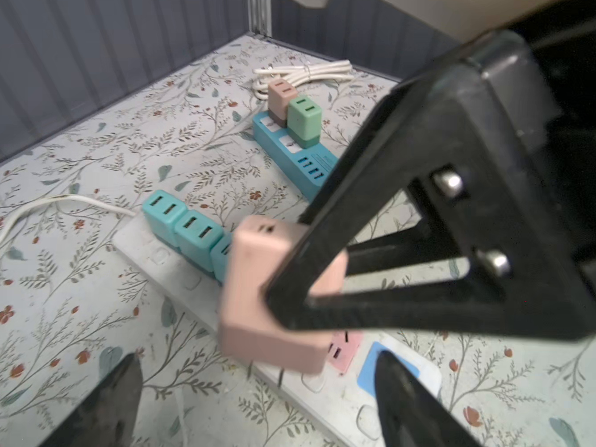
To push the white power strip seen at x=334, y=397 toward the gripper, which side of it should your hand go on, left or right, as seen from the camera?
right

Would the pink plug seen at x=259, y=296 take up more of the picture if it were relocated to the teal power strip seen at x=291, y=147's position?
no

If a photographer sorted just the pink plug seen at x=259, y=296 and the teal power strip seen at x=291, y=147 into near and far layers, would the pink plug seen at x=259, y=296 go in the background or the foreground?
the foreground

